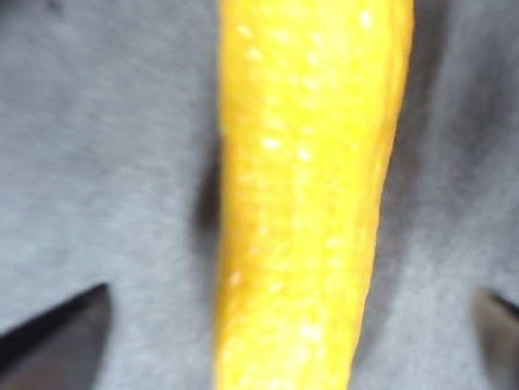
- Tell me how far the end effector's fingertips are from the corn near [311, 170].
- about 1.4 inches
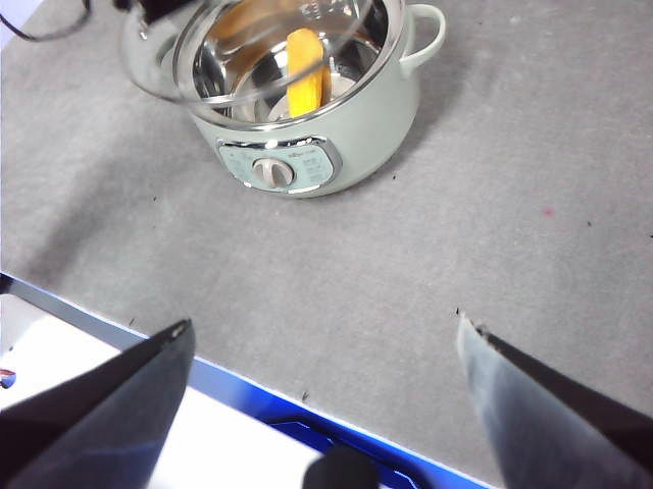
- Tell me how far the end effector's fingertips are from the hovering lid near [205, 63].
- about 17.7 inches
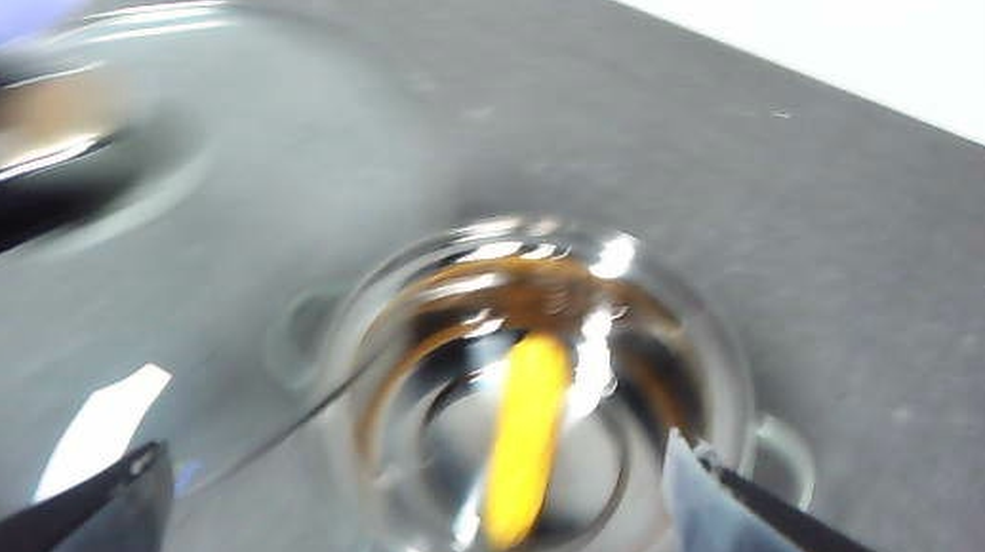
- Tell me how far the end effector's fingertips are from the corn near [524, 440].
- about 15.0 inches
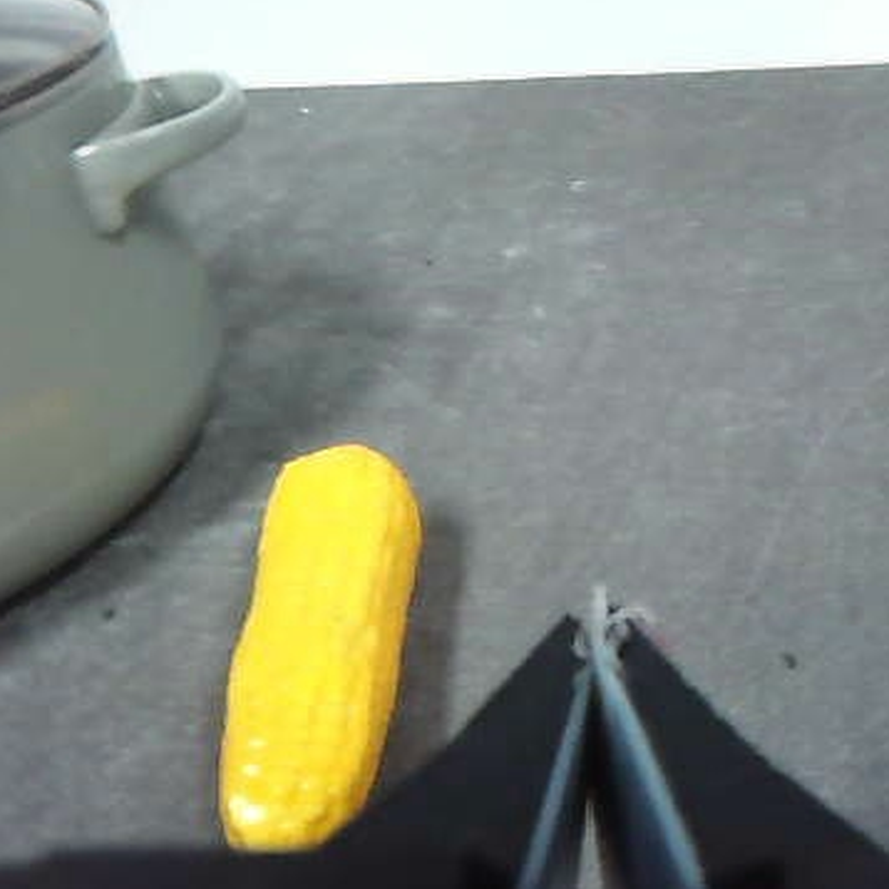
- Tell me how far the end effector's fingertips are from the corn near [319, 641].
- about 6.2 inches
